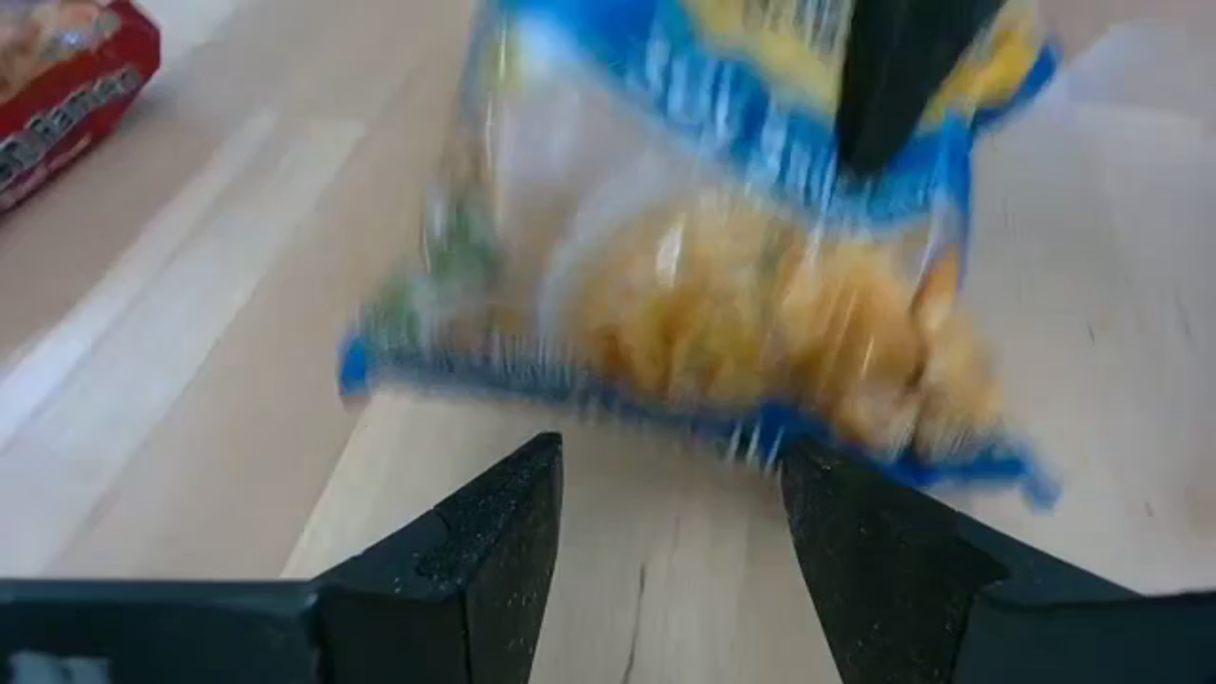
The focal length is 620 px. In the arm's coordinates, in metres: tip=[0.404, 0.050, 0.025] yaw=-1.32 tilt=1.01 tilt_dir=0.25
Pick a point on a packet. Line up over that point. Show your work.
Packet: pixel (78, 44)
Going straight down, the gripper lands at: (661, 522)
Gap right in the picture: about -0.178 m
Gap up in the picture: about 0.140 m
Picture right, in the arm's axes = (cos(yaw), sin(yaw)) = (cos(-1.32), sin(-1.32)) = (0.248, -0.969)
Picture up, in the arm's axes = (-sin(yaw), cos(yaw)) = (0.969, 0.248)
Move = gap right * picture right + gap up * picture up = -0.178 * (0.248, -0.969) + 0.140 * (0.969, 0.248) = (0.092, 0.207) m
Goal = tip + move = (0.404, 0.050) + (0.092, 0.207) = (0.496, 0.257) m
Distance to move = sqrt(0.092^2 + 0.207^2) = 0.227 m
Lined up before moving (within 0.02 m)? 0.227 >= 0.02, so no
